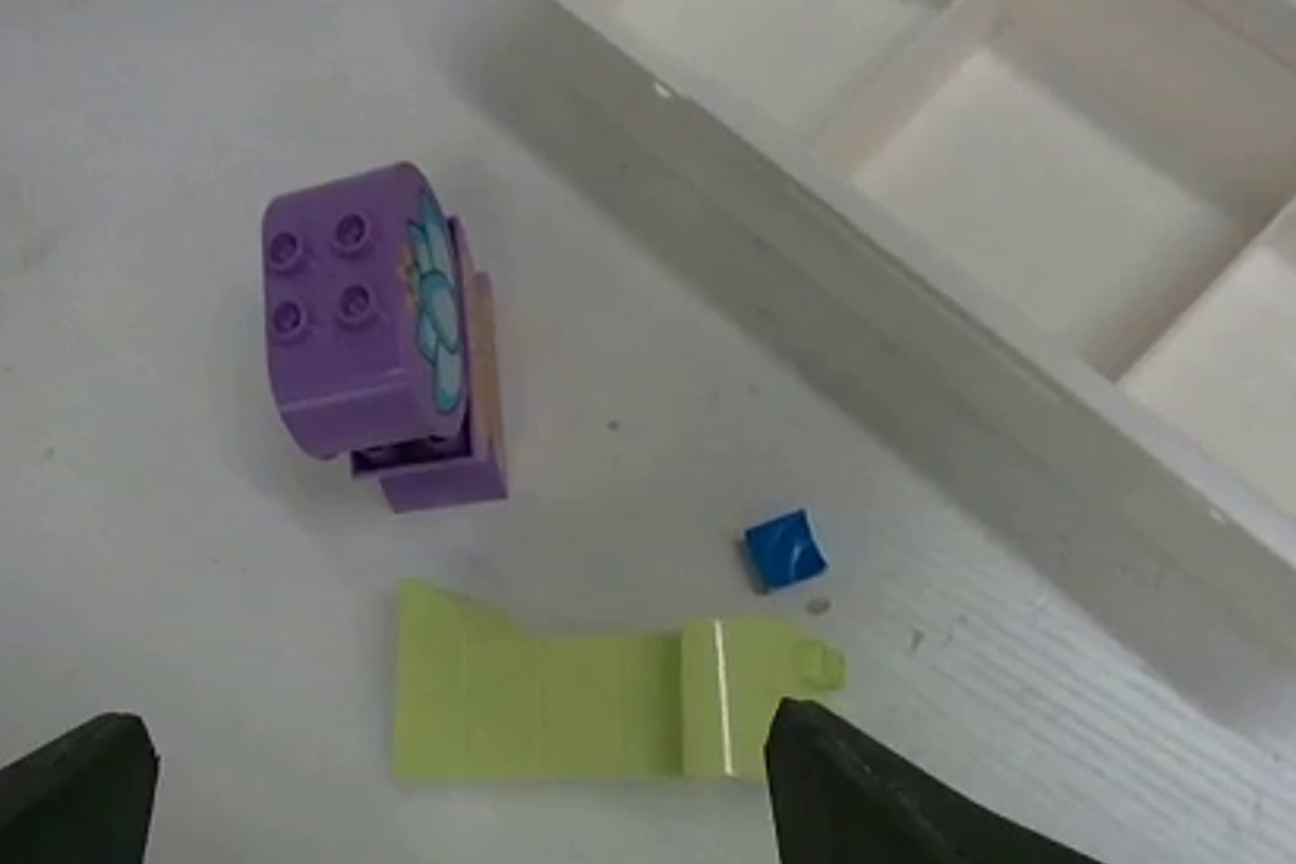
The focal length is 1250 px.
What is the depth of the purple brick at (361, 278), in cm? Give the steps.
Real size ≈ 5.8 cm
Edges: (347, 178), (385, 447)
Size in pixels = √((385 - 347)² + (447 - 178)²) = 272 px
Depth = focal length · real size / size in pixels = 1250 · 5.8 / 272 = 26.7 cm
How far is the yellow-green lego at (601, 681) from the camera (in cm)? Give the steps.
Real size ≈ 10.1 cm
Edges: (398, 681), (843, 681)
Size in pixels = 843 - 398 = 445 px
Depth = focal length · real size / size in pixels = 1250 · 10.1 / 445 = 28.4 cm
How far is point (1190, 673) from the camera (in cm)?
29.0
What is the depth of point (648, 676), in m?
0.269
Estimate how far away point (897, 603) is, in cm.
30.5
